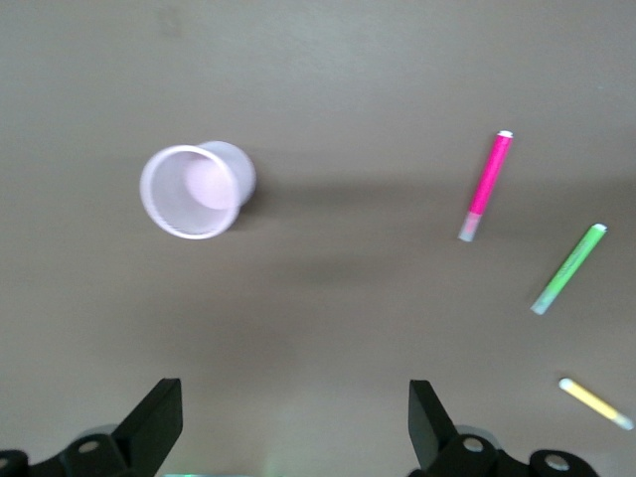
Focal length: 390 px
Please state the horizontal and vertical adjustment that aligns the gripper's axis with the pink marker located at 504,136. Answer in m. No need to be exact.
right: 0.21 m; up: 0.16 m
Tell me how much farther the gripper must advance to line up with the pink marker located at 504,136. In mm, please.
273 mm
